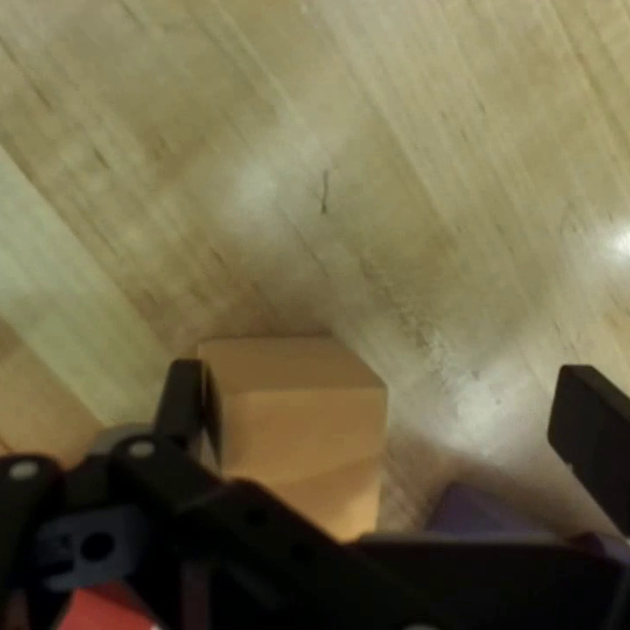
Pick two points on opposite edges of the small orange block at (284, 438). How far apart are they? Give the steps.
Physical size ~ 3.6 cm
Edges: (222, 439), (383, 437)
Size in pixels = sqrt((383 - 222)**2 + (439 - 437)**2) = 161 px
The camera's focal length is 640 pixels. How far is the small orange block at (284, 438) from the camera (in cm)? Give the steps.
Depth = focal length * physical size / size in pixels = 640 * 3.6 / 161 = 14.3 cm
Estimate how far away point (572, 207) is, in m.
0.179
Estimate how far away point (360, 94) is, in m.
0.159
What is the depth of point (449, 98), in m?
0.164
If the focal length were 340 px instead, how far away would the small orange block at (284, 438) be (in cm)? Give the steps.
Depth = focal length * physical size / size in pixels = 340 * 3.6 / 161 = 7.6 cm
